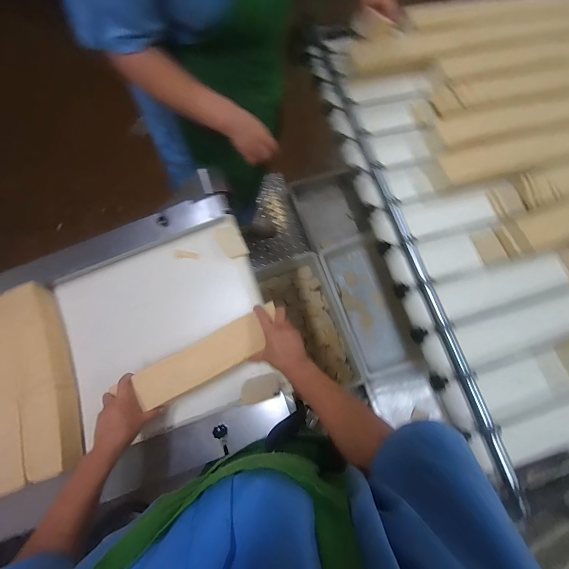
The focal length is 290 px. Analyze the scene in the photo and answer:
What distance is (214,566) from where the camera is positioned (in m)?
0.213

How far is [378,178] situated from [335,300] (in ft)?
2.770

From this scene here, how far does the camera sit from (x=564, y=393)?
0.552 metres

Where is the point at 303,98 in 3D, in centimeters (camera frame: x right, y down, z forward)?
(9.3, -91.4, 143.0)

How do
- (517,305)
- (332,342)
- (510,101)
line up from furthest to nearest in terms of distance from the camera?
(332,342)
(510,101)
(517,305)

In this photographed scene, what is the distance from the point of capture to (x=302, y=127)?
151.0 centimetres

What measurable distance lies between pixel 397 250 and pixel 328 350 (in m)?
0.851

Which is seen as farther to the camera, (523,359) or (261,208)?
(261,208)

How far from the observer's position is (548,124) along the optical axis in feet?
2.226

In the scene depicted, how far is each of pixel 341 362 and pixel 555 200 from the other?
96.3 centimetres

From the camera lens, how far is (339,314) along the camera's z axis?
4.717 feet

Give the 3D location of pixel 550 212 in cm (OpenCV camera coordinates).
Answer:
(57.9, -15.6, 63.5)

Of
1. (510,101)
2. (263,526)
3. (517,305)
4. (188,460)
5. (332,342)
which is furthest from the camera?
(332,342)

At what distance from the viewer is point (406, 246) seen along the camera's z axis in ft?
2.009

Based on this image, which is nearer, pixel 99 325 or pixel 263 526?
pixel 263 526

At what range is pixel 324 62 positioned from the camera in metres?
0.793

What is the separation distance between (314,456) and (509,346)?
1.440 ft

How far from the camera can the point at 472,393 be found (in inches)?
20.73

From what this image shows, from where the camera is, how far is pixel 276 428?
0.495 meters

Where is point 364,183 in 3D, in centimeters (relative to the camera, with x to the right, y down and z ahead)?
(18.0, -22.8, 65.8)

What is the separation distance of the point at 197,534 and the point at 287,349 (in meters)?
0.289

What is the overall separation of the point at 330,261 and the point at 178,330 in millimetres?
1071

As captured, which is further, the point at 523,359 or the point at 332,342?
the point at 332,342
